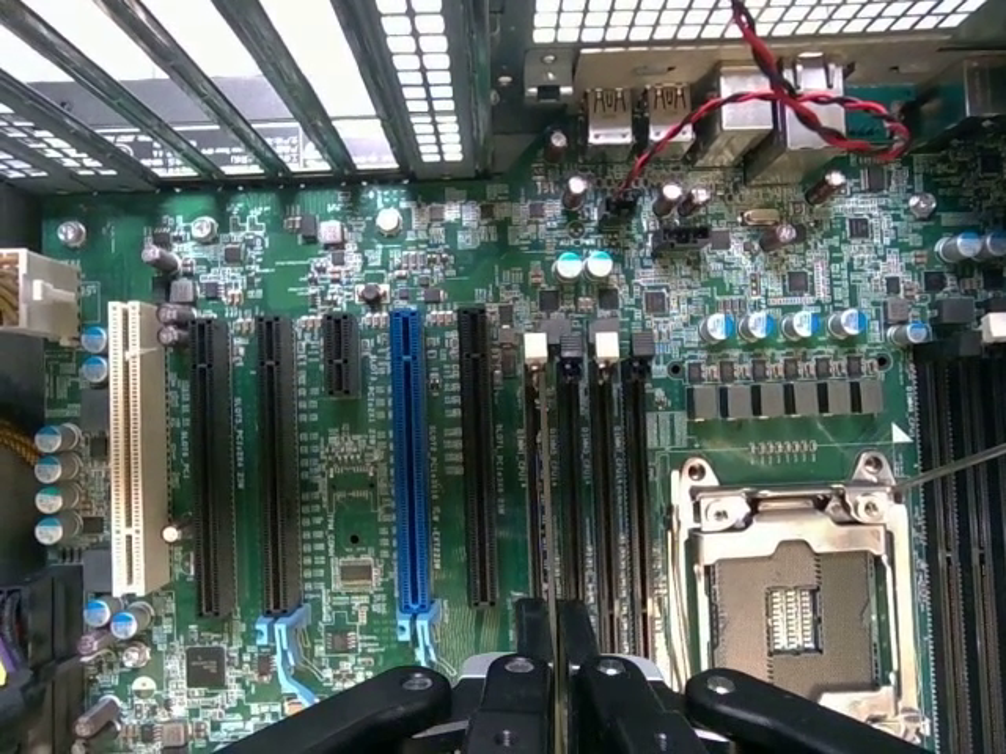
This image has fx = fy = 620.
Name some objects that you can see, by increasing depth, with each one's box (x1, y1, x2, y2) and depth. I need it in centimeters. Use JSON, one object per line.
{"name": "white expansion slot", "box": [108, 302, 170, 597], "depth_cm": 17.7}
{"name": "black expansion slot", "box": [556, 336, 586, 600], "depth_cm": 18.0}
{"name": "blue expansion slot", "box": [390, 308, 437, 664], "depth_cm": 18.1}
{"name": "black RAM slot", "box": [622, 357, 652, 658], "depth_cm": 18.2}
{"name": "silver capacitor", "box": [141, 243, 181, 275], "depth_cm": 18.3}
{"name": "silver capacitor", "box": [561, 174, 589, 212], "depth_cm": 18.4}
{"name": "silver capacitor", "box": [652, 182, 685, 218], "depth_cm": 18.4}
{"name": "silver capacitor", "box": [74, 694, 121, 738], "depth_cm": 18.5}
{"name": "black RAM slot", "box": [256, 316, 302, 616], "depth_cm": 18.5}
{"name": "silver capacitor", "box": [780, 311, 817, 341], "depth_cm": 18.7}
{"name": "silver capacitor", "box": [698, 313, 734, 344], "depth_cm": 18.7}
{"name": "silver capacitor", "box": [737, 311, 773, 342], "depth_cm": 18.7}
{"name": "silver capacitor", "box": [827, 308, 866, 339], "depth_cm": 18.7}
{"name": "silver capacitor", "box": [935, 231, 982, 264], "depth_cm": 18.8}
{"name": "black expansion slot", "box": [189, 319, 236, 617], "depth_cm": 18.8}
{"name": "black expansion slot", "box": [322, 313, 362, 399], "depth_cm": 18.8}
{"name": "black RAM slot", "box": [589, 363, 621, 653], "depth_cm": 18.9}
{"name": "black RAM slot", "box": [456, 306, 498, 606], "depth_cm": 18.9}
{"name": "black expansion slot", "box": [916, 344, 1006, 754], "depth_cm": 19.2}
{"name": "green motherboard", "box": [42, 151, 1001, 754], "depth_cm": 19.5}

